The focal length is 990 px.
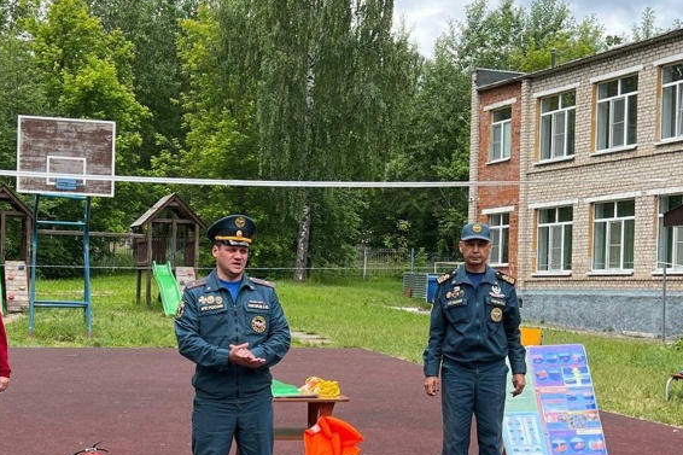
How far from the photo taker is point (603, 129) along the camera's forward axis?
89.0 ft

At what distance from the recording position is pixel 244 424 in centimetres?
531

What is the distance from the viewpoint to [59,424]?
9525 mm

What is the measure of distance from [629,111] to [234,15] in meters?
15.9

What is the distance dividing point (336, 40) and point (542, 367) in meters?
27.7

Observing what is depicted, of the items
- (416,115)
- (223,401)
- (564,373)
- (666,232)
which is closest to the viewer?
(223,401)

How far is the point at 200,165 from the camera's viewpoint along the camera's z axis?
44.0m

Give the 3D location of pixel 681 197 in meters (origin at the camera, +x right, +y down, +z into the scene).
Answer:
(8.25, -0.73, 24.55)

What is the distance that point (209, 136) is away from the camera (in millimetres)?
44552

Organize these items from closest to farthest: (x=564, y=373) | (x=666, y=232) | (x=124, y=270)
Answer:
(x=564, y=373), (x=666, y=232), (x=124, y=270)

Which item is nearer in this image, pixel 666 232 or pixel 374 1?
pixel 666 232

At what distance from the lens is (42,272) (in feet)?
132

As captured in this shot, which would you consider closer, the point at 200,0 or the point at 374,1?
the point at 374,1

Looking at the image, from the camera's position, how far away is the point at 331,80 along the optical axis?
35.6 meters

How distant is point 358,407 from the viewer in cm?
1116

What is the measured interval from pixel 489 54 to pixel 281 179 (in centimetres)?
2456

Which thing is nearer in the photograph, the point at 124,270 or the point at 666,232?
the point at 666,232

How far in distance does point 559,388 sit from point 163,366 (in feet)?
27.2

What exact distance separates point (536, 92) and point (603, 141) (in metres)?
3.37

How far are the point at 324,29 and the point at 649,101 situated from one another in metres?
13.0

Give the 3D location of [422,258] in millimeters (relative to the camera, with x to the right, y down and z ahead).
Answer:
(4160, 1610, 50976)

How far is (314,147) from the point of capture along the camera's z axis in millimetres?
36550

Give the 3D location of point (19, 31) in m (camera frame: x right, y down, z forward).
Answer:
(-16.34, -9.94, 49.51)
